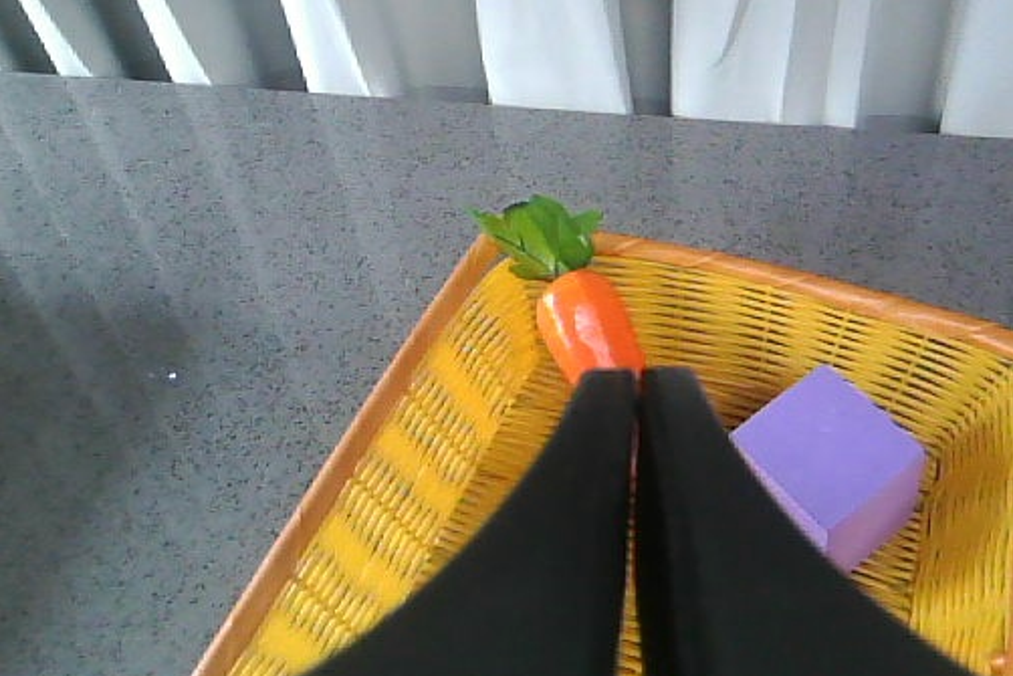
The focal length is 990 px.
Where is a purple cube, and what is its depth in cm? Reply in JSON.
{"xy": [828, 453], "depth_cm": 42.4}
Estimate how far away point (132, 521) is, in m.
0.493
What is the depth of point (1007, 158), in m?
0.651
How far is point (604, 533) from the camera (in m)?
0.078
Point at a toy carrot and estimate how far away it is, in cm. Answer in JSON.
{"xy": [582, 313], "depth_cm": 48.0}
